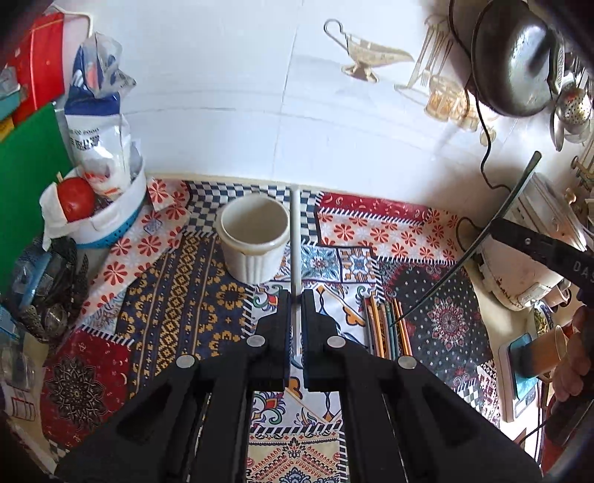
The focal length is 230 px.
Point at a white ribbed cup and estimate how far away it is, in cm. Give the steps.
Pixel: (254, 238)
Endpoints: (244, 195), (269, 280)
Apparent size = √((269 - 244)² + (280 - 195)²) = 89 px
Real size ≈ 11.9 cm
Distance = focal length · real size / apparent size = 230 · 11.9 / 89 = 30.8 cm
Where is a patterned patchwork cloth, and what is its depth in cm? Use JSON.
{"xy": [186, 297], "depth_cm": 27.8}
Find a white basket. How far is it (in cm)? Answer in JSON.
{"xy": [123, 219], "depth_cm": 25.7}
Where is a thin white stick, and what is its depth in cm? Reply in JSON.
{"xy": [295, 238], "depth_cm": 13.6}
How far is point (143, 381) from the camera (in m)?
0.191
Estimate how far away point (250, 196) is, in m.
0.285
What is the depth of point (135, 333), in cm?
22.7
